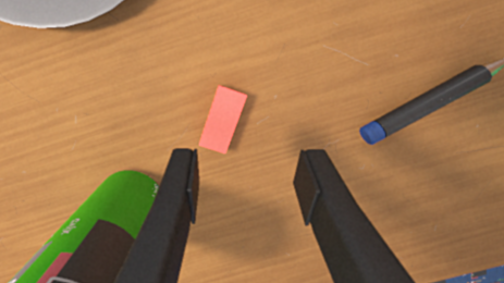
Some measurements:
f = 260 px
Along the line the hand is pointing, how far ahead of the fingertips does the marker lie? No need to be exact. About 86mm.
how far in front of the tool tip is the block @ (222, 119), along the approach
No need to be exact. About 77mm.
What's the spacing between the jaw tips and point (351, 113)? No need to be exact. About 131mm.
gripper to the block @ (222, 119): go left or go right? Left.
